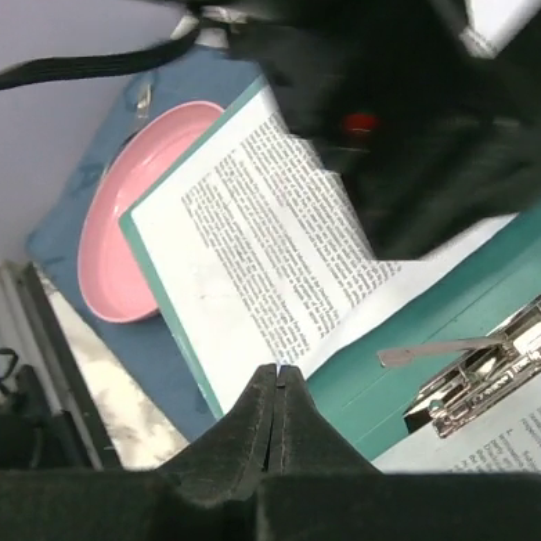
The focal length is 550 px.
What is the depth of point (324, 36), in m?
0.122
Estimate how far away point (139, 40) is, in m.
0.618
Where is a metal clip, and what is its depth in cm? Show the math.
Location: (471, 385)
Endpoints: (474, 352), (505, 395)
Size in the image = √((505 − 474)² + (395 − 352)²) = 53 px
Physical size ≈ 2.7 cm
Depth = focal length × physical size ÷ size in the image = 550 × 2.7 ÷ 53 = 28.0 cm
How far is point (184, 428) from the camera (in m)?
0.379
